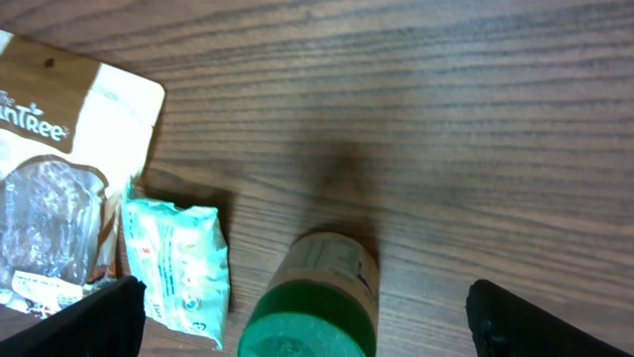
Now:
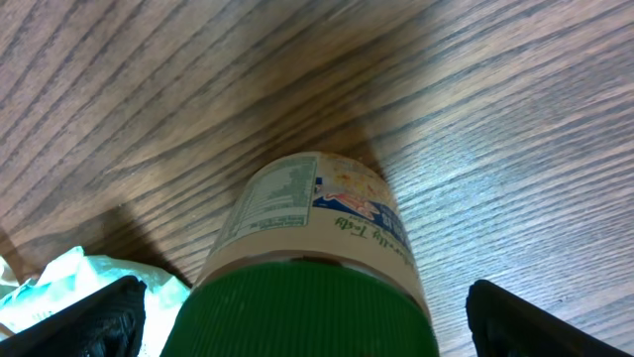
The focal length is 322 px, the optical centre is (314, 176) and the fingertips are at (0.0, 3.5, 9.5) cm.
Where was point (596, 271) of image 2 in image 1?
out of view
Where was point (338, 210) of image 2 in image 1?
[365, 285]
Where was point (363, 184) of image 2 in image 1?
[374, 277]
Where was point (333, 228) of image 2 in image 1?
[362, 293]
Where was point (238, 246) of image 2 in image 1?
[321, 275]
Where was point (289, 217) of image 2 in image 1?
[347, 276]
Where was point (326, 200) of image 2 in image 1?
[362, 277]
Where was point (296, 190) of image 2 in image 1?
[350, 263]
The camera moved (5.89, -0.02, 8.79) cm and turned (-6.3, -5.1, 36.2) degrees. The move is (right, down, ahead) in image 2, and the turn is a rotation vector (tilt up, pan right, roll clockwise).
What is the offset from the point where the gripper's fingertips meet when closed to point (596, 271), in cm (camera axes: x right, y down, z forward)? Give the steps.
Match in image 1: out of view, so can't triangulate
Estimated depth ~ 14.3 cm
Right of the camera ~ 12.7 cm
Down from the camera ~ 4.2 cm
Offset = (right, down, depth) - fingertips = (12.7, 4.2, 14.3) - (0.0, 3.5, 9.5) = (12.7, 0.7, 4.8) cm
Between the fingers? no
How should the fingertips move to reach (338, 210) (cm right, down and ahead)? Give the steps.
Match in image 1: (365, 285)
Lens distortion: small
Without the rotation = (365, 285) rotated by (6.3, 5.1, -36.2) degrees = (436, 192)
Shift in x = 436 - 338 = 98 px
Pixels from centre = 436 - 314 = 122 px
Depth = (focal length * move right - pixels from centre * move ahead) / shift = (322 * 5.89 - 122 * 8.79) / 98 = (1896.58 - 1072.38) / 98 = 824.2 / 98 = 8.4 cm
Right of the camera = (x - centre x) * depth / focal length = (338 - 314) * 8.4 / 322 = 0.6 cm
Down from the camera = (y - centre y) * depth / focal length = (210 - 176) * 8.4 / 322 = 0.9 cm
Offset = (right, down, depth) - fingertips = (0.6, 0.9, 8.4) - (0.0, 3.5, 9.5) = (0.6, -2.6, -1.1) cm
Between the fingers? no
